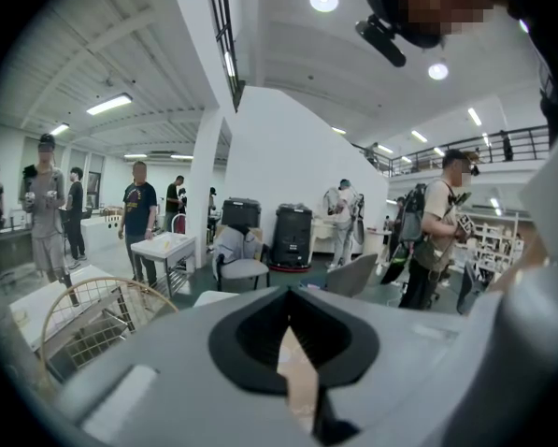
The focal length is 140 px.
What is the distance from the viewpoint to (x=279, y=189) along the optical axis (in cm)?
276.6

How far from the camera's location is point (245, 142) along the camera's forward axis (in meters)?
2.540

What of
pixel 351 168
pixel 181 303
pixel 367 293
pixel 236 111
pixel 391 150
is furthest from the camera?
pixel 391 150

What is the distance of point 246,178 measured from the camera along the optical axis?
8.662 feet

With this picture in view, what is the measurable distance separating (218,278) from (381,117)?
8.284m

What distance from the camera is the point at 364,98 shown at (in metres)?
3.932

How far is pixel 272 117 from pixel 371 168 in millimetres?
2730

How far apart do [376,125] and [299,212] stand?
7392 millimetres

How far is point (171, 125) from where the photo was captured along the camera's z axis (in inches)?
90.50

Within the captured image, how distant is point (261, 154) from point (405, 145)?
8.404 meters

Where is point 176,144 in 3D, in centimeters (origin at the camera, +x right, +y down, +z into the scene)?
(-303.1, -227.2, 326.4)

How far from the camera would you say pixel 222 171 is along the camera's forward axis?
466.9 cm

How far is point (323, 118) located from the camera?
19.660 feet

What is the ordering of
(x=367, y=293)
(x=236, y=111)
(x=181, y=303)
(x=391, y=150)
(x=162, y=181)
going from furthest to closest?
(x=391, y=150)
(x=162, y=181)
(x=236, y=111)
(x=367, y=293)
(x=181, y=303)

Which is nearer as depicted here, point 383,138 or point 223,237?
point 223,237

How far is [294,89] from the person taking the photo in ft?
14.340

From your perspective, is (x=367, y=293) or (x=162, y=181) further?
(x=162, y=181)

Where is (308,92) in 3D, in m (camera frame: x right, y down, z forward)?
(1.187, -5.436, 4.403)

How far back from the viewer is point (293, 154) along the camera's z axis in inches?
106.61

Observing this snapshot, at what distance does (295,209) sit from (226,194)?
143.2 centimetres

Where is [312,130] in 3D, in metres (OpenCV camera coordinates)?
(0.729, -2.052, 2.689)

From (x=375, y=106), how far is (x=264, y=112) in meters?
5.370
